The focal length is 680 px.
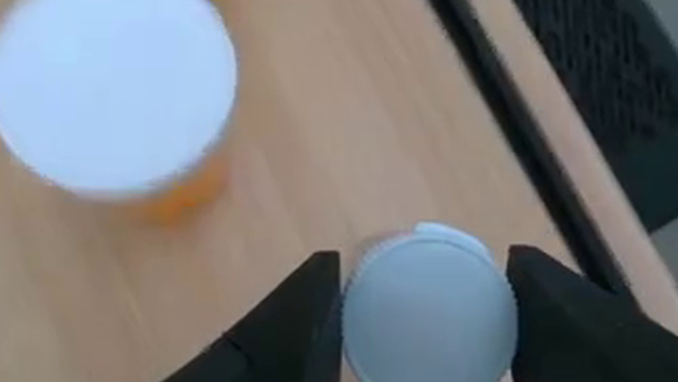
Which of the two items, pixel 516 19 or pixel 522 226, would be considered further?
pixel 516 19

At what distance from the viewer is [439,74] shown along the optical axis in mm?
203

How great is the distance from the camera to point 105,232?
183 mm

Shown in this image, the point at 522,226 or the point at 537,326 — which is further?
the point at 522,226

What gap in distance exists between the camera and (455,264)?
100 mm

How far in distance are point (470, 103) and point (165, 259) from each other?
0.099 m

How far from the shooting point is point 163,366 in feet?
0.589

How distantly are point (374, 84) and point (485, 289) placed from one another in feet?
0.365

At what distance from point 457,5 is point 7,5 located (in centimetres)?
13.8

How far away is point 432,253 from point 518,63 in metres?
0.153

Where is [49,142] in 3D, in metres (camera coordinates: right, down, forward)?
(-0.051, -0.009, 0.120)

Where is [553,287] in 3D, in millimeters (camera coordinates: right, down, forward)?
(28, 13, 89)

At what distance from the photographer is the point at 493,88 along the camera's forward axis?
213 mm

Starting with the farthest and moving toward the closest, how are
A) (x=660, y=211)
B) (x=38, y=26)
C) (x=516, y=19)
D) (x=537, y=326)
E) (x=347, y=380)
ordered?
(x=660, y=211) → (x=516, y=19) → (x=347, y=380) → (x=38, y=26) → (x=537, y=326)

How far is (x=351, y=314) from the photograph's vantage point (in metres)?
0.100

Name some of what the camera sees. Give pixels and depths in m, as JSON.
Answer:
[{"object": "large orange bottle", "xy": [111, 88], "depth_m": 0.123}, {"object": "small white-capped bottle", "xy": [430, 316], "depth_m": 0.099}]

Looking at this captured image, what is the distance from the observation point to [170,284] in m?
0.183

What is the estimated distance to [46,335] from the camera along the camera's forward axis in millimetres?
177
